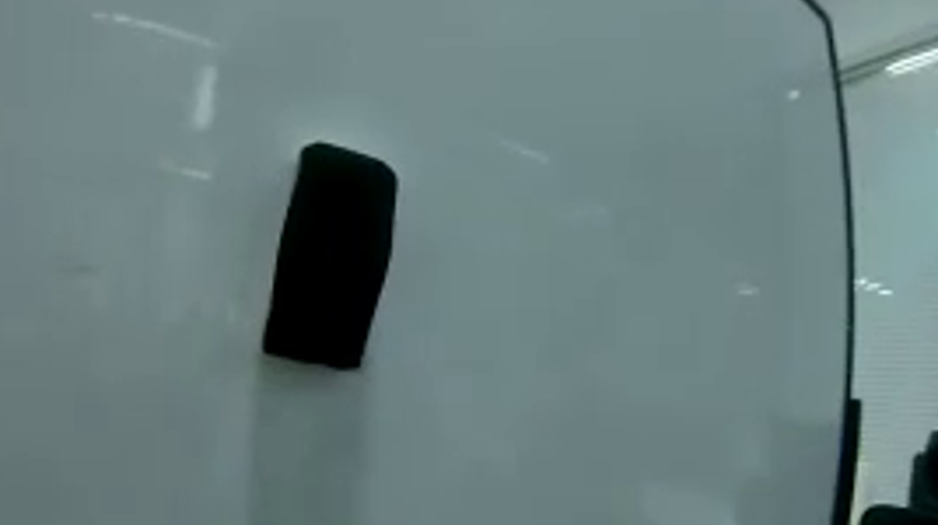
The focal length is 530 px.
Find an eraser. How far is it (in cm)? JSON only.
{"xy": [334, 260], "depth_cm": 25.8}
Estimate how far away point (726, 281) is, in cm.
44.5
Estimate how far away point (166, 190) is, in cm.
23.9
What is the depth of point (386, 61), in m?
0.297
